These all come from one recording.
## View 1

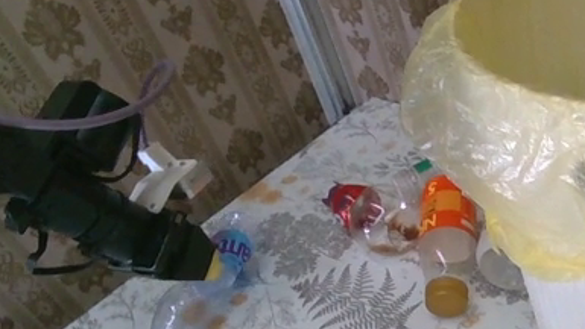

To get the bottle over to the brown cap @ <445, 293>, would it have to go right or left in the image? Right.
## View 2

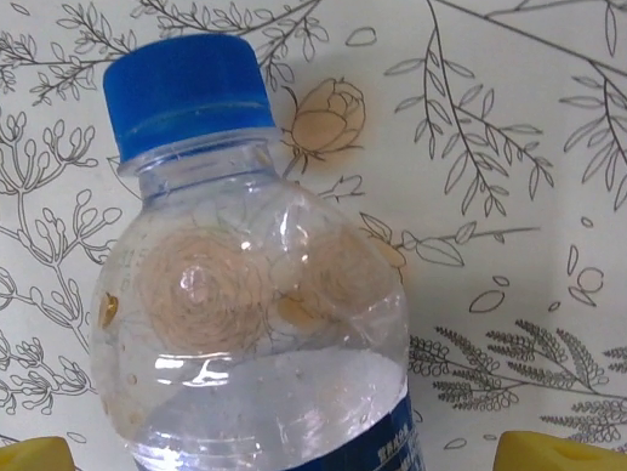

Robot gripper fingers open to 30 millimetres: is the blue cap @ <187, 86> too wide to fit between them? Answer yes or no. No.
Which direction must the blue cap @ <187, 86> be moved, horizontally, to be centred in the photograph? Right.
